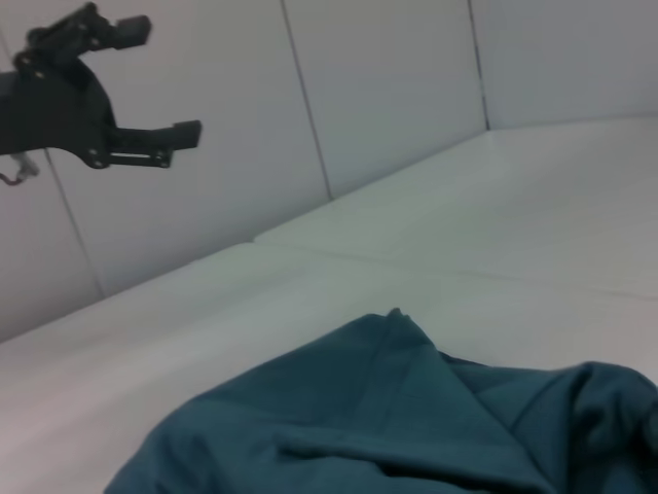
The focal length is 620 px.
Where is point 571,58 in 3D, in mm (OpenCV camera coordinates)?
(423, -344, 1125)

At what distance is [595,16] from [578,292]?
0.737 m

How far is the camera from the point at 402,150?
1.188 meters

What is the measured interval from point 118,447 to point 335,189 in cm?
71.1

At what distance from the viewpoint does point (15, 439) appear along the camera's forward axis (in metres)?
0.519

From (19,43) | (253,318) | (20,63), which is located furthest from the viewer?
(19,43)

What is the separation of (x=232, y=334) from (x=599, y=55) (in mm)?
841

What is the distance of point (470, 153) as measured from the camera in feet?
3.951

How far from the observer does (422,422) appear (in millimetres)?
354

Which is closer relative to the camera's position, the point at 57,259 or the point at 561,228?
the point at 561,228

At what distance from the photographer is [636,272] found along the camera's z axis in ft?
1.732

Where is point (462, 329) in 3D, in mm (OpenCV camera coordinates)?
(103, 65, 506)

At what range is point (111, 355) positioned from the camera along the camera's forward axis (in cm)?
64.9

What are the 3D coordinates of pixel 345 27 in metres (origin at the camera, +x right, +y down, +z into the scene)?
(0.019, -0.387, 1.088)

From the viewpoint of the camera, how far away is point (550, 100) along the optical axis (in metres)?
1.186

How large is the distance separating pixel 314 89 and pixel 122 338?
0.562 meters

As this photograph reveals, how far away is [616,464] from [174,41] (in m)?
0.839

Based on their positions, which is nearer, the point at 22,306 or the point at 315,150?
the point at 22,306

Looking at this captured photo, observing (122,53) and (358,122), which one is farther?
(358,122)

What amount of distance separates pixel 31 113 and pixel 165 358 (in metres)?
0.252

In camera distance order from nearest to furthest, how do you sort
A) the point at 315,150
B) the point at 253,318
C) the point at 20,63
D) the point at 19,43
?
the point at 20,63
the point at 253,318
the point at 19,43
the point at 315,150

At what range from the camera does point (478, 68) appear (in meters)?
1.268

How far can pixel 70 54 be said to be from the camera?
481mm
